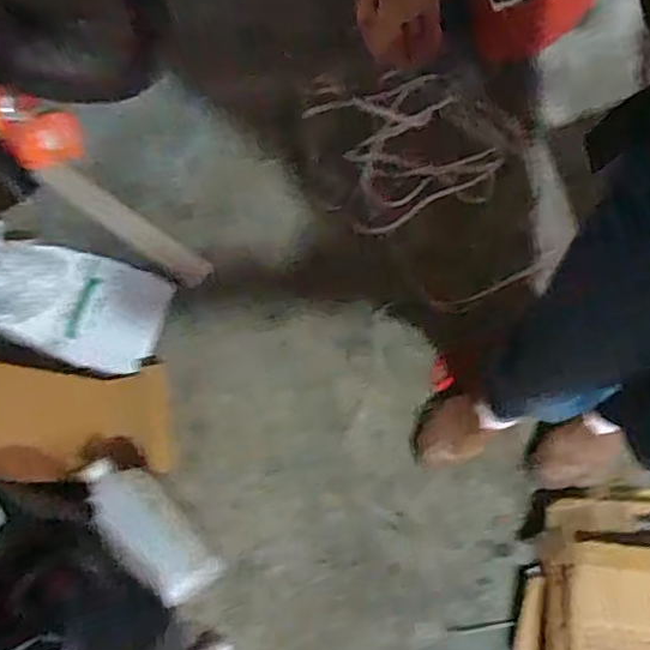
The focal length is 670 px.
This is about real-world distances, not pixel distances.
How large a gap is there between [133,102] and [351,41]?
44.1cm

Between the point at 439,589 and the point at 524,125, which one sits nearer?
the point at 439,589

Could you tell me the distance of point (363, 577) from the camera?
1.057 metres

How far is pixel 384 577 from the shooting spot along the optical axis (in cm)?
105.4

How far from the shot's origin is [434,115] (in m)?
1.303

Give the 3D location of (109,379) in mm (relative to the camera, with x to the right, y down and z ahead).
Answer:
(-361, 92, 1147)

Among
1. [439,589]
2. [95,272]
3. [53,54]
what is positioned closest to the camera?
[439,589]

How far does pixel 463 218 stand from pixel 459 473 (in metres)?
0.519

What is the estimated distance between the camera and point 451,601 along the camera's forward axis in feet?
3.401

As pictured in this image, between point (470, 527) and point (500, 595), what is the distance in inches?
4.38

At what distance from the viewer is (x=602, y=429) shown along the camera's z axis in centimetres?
105.1

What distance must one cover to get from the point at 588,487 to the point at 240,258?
0.736 metres

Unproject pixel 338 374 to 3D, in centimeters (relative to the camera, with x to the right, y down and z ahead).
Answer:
(2.5, 8.8, 117.4)

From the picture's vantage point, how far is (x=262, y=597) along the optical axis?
3.438ft

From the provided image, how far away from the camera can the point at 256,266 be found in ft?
4.202

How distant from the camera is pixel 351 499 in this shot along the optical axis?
1.088 metres

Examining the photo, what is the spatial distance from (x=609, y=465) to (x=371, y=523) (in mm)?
392

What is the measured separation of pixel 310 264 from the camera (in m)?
1.302

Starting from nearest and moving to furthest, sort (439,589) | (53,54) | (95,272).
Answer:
(439,589)
(95,272)
(53,54)

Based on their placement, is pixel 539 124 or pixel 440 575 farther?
pixel 539 124

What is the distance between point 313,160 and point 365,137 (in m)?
0.109

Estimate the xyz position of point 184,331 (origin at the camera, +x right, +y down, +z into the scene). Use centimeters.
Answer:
(-25.3, 1.2, 122.4)

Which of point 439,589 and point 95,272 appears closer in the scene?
point 439,589
